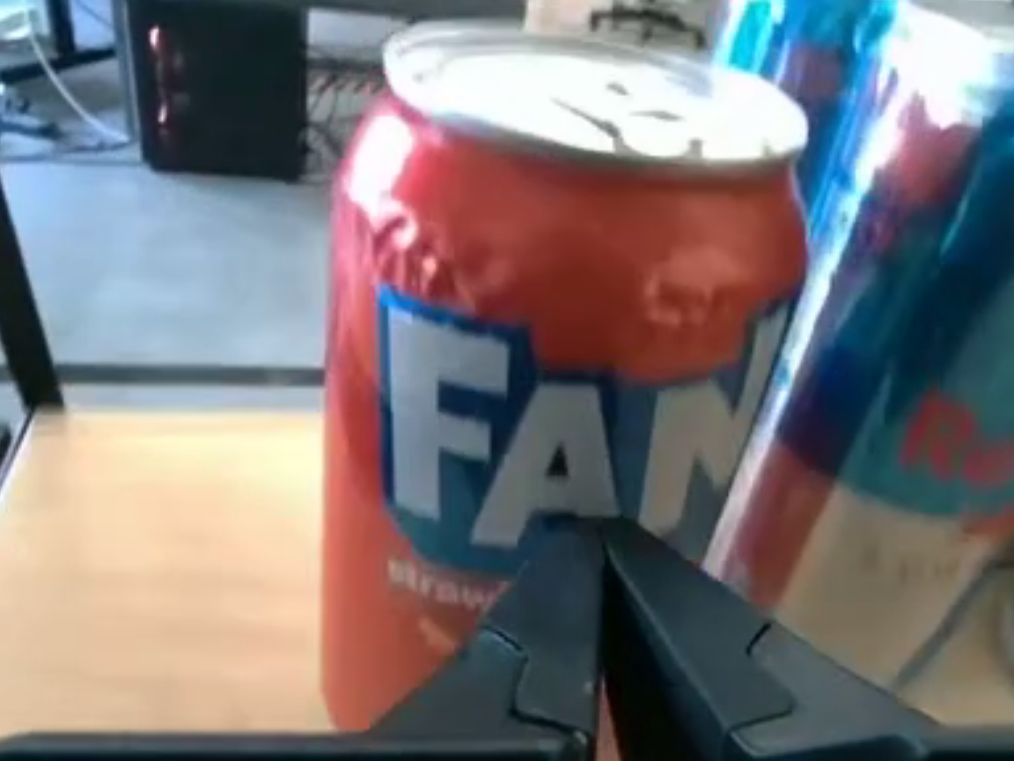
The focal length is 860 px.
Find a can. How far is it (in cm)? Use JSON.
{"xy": [566, 225], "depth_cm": 9.0}
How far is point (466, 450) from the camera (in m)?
0.10
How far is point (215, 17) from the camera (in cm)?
238.7
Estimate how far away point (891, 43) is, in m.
0.12
